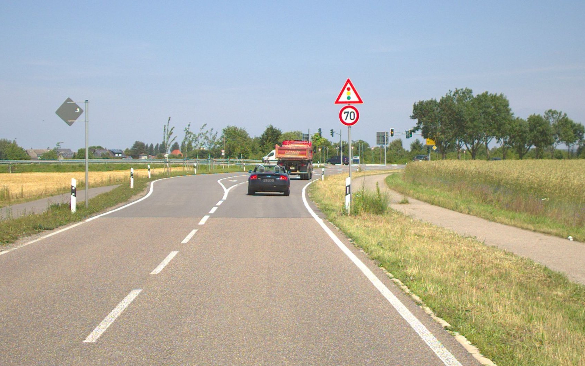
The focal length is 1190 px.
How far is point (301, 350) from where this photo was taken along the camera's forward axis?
940 cm

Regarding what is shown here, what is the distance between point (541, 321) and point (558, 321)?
21 cm

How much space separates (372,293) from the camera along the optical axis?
13438mm

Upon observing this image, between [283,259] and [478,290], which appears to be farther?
[283,259]

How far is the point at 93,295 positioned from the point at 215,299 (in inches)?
54.1

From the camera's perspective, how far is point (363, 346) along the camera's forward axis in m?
9.60

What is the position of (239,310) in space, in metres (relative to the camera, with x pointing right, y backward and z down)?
(-0.52, -11.80, 1.26)

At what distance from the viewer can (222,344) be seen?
31.6 ft

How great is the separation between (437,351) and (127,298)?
14.6 ft

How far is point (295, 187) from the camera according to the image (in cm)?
4889

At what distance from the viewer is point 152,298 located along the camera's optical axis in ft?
41.7

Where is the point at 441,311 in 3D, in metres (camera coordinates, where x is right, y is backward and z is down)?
(1.50, -12.01, 1.28)

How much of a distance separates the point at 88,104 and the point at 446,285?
2188 centimetres

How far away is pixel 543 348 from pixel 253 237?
13.1 m

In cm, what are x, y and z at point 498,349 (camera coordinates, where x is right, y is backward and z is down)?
(163, -944, 131)

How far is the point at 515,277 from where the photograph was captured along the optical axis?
16.3 meters

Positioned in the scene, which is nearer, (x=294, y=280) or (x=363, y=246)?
(x=294, y=280)

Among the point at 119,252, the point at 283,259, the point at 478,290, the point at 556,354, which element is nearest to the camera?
the point at 556,354

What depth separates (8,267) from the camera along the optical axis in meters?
16.7

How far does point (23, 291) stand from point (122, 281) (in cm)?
141

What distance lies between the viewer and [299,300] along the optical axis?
1274 cm

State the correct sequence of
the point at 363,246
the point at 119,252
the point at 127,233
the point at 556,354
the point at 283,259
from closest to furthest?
the point at 556,354, the point at 283,259, the point at 119,252, the point at 363,246, the point at 127,233

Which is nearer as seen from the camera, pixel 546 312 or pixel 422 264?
pixel 546 312
